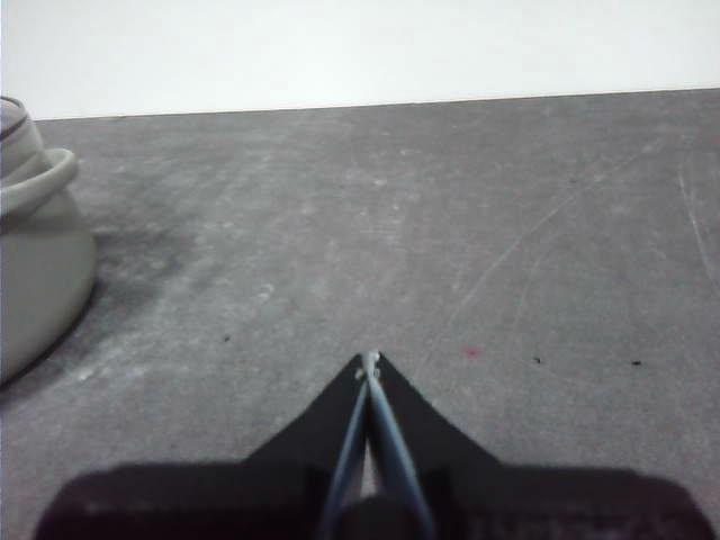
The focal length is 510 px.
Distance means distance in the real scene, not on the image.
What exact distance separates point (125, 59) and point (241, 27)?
19.6cm

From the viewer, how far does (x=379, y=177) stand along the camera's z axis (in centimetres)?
52.8

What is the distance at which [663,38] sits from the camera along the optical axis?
64.6cm

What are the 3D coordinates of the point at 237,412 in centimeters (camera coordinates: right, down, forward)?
(-7.2, 8.0, 28.1)

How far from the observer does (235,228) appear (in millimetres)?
462

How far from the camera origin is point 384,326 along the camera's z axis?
329mm

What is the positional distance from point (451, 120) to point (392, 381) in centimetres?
59.7

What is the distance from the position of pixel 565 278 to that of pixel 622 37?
0.466m

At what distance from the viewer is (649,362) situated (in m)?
0.282

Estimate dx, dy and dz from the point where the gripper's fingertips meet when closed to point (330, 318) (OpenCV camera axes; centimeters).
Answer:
(-2.6, 0.8, 20.8)

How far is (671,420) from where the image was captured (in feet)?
0.819

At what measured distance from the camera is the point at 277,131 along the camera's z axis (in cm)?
68.6

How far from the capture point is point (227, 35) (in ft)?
2.399

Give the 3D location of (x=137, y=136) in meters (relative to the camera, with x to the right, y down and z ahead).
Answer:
(-0.328, -0.187, 0.723)

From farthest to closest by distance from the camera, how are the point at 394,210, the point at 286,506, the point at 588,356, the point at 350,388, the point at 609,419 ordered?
the point at 394,210 → the point at 588,356 → the point at 609,419 → the point at 350,388 → the point at 286,506

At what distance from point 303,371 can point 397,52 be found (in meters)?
0.550

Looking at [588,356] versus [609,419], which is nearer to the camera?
[609,419]

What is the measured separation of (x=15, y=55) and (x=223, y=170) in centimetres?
49.4

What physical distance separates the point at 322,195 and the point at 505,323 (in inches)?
9.95

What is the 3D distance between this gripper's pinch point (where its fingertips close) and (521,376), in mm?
174

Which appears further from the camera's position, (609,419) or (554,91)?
(554,91)

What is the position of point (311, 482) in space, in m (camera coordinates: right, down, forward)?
(-0.007, 0.025, 0.060)

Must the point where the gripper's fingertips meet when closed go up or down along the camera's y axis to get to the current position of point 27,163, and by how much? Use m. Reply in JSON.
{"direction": "up", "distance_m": 0.088}

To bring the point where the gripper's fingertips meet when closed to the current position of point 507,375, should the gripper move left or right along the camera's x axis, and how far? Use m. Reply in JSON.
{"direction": "right", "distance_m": 0.078}

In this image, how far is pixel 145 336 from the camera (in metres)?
0.342

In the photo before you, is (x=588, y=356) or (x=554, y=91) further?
(x=554, y=91)

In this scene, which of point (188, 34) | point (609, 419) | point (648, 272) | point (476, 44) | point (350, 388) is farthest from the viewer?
point (188, 34)
